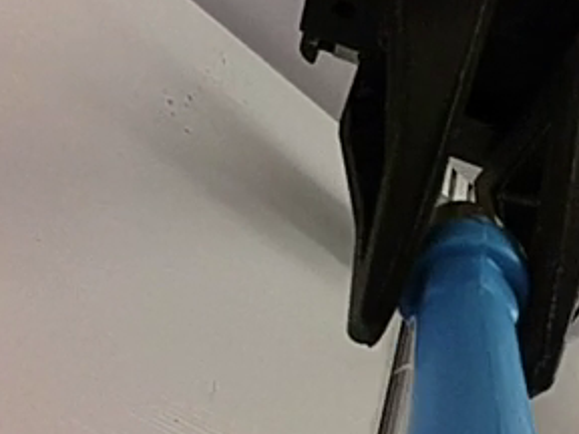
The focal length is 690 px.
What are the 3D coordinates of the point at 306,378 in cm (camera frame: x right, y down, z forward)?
(1.2, 13.0, 54.4)

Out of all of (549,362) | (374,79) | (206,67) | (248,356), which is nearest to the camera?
(549,362)

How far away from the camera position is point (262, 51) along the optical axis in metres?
0.751

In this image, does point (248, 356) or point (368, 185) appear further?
point (248, 356)

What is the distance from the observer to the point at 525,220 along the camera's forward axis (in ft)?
0.531

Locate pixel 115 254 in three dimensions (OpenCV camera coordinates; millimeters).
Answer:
(-129, 28, 498)

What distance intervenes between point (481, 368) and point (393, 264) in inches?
1.31

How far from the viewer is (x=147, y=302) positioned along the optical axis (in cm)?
49.3

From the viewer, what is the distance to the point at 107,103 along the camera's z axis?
0.571 m

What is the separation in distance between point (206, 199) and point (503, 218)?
434mm

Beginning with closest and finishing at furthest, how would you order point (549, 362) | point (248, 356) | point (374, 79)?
point (549, 362) < point (374, 79) < point (248, 356)

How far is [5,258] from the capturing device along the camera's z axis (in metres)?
0.440

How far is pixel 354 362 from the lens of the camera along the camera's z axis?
1.916ft

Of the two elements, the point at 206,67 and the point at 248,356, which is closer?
the point at 248,356

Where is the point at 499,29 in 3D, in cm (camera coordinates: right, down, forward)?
(5.0, -4.5, 15.4)

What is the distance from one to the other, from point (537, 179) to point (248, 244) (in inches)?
17.25

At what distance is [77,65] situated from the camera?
570 mm

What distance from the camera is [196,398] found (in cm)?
47.3

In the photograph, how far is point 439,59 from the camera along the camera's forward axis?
0.443 feet

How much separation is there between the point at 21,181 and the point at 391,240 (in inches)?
16.27

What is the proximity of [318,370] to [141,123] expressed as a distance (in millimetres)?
257

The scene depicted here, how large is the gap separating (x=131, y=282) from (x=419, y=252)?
0.394 m

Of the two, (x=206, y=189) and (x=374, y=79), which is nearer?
(x=374, y=79)
